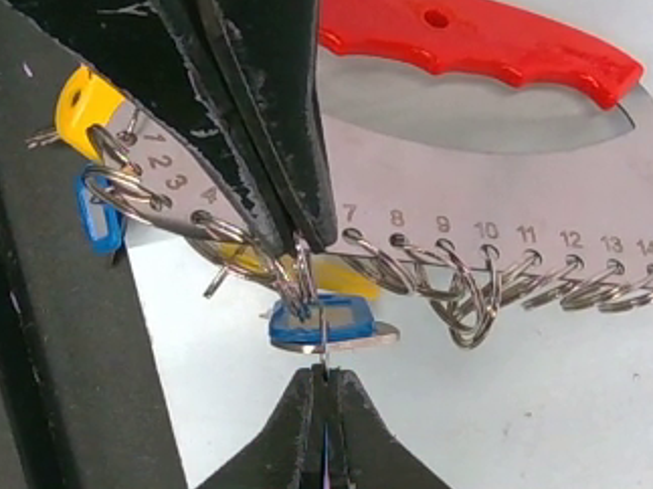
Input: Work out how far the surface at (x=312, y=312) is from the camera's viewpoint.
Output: 6.5 in
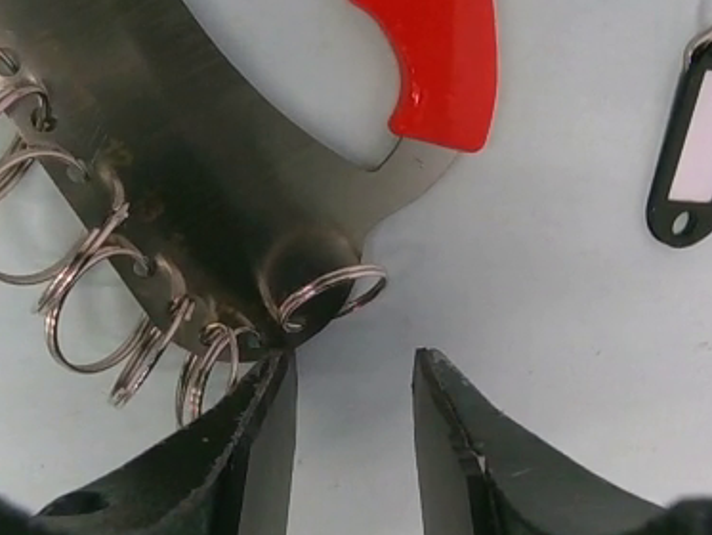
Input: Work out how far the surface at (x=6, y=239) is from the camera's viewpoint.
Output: 4.9 in
